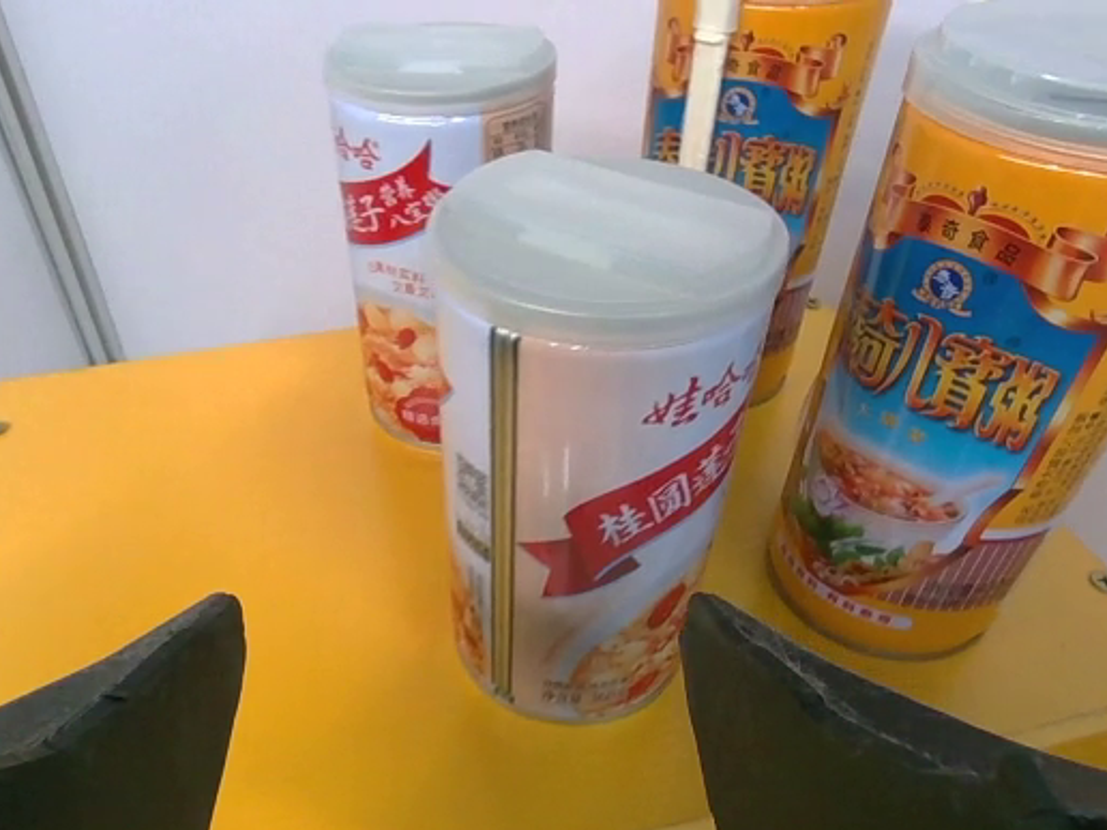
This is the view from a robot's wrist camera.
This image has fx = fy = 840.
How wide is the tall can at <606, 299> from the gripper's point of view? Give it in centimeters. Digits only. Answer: 5.7
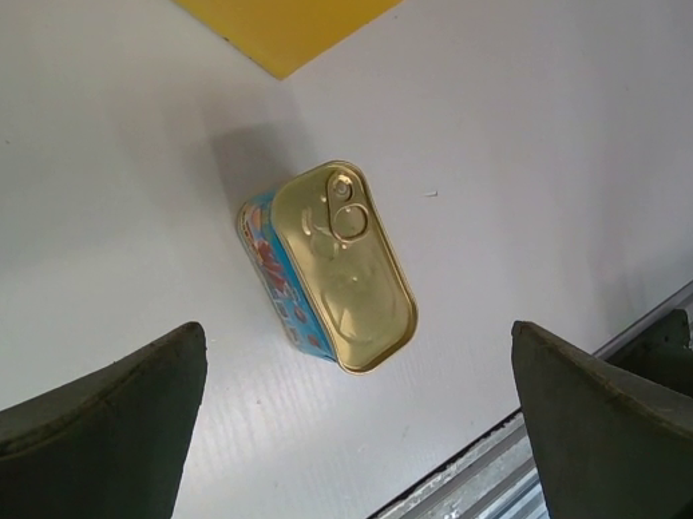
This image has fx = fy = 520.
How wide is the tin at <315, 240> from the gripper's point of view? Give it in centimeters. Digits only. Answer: 6.7
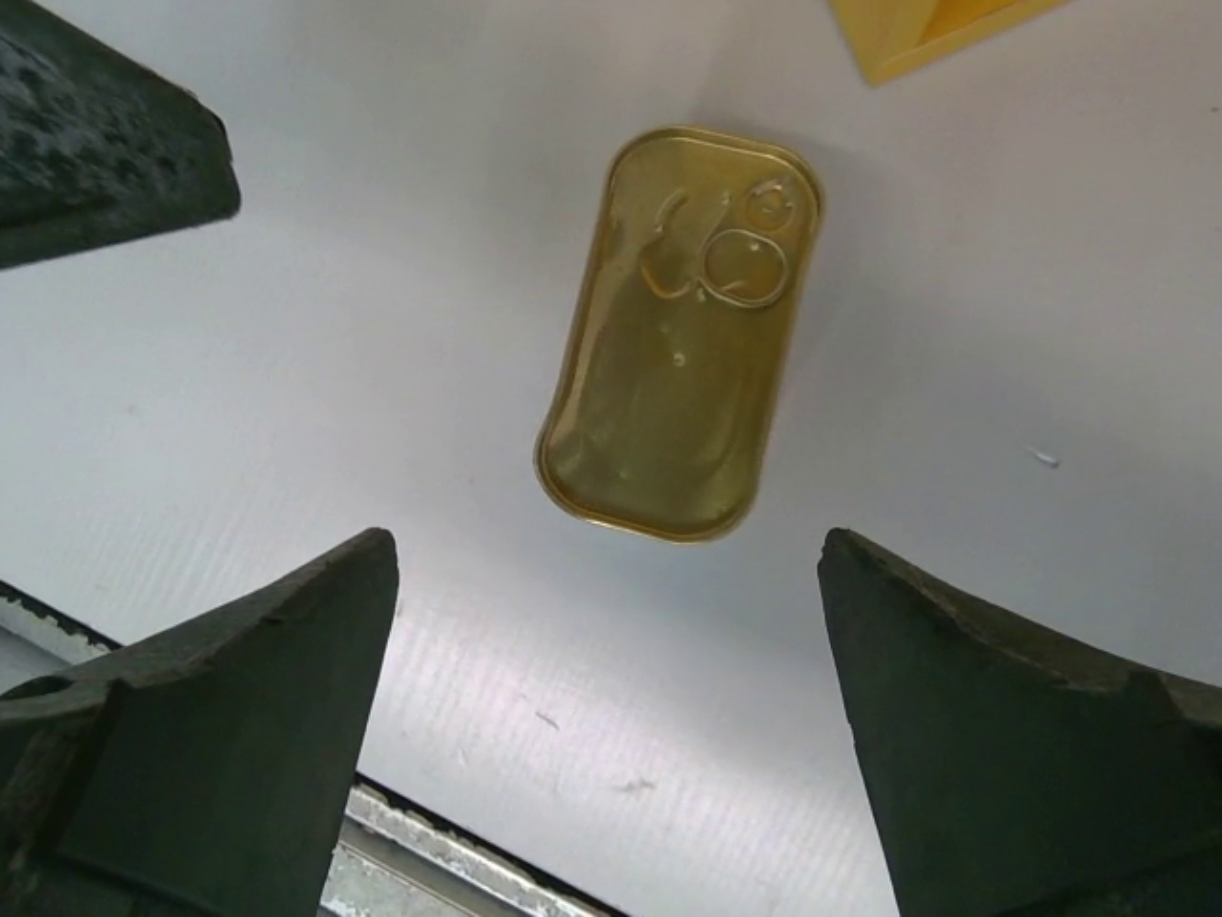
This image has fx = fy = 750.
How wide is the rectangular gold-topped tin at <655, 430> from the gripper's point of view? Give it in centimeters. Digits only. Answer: 5.3
